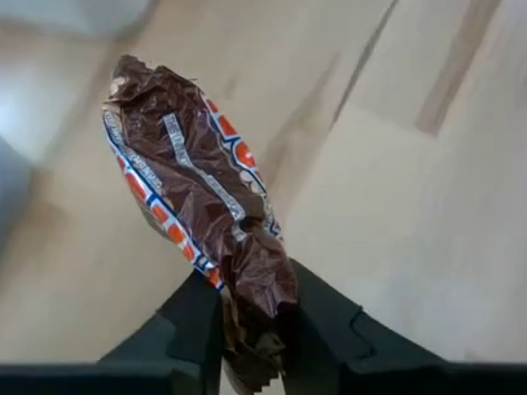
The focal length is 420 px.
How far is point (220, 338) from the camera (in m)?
0.082
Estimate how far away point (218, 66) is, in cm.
22.2
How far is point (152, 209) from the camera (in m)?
0.099
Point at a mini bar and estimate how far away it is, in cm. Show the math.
Pixel: (202, 200)
Endpoints: (166, 236), (264, 186)
Span in the image = √((264 − 166)² + (236 − 186)²) = 110 px
Real span ≈ 2.6 cm
Distance from the camera = focal length × real span ÷ span in the image = 420 × 2.6 ÷ 110 = 9.9 cm
